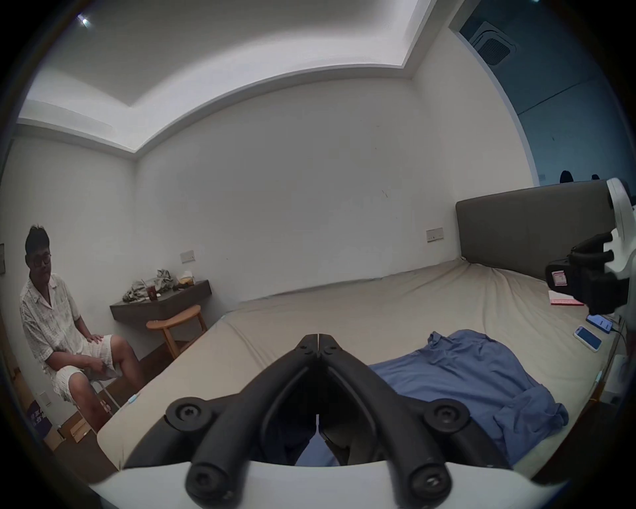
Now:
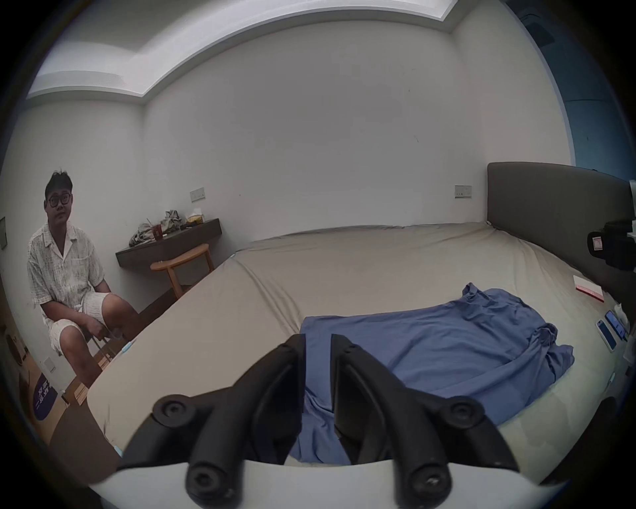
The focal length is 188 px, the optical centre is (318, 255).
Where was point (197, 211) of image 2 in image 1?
[187, 273]
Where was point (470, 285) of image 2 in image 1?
[434, 334]
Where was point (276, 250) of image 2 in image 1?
[264, 312]
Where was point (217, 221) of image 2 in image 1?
[206, 282]
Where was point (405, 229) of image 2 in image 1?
[382, 280]
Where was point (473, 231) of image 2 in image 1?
[446, 271]
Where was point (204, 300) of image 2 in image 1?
[201, 360]
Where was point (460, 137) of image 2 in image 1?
[426, 183]
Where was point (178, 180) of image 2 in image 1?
[168, 240]
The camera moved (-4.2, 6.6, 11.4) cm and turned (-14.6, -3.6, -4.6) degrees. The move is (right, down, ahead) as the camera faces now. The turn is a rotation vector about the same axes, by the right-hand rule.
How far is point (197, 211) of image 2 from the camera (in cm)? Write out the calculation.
Match in image 1: (187, 273)
Lens distortion: too large to triangulate
Depth by eye ~ 129.6 cm
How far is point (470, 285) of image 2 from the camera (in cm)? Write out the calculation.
Match in image 1: (434, 334)
Lens distortion: too large to triangulate
Depth by eye ~ 42.1 cm
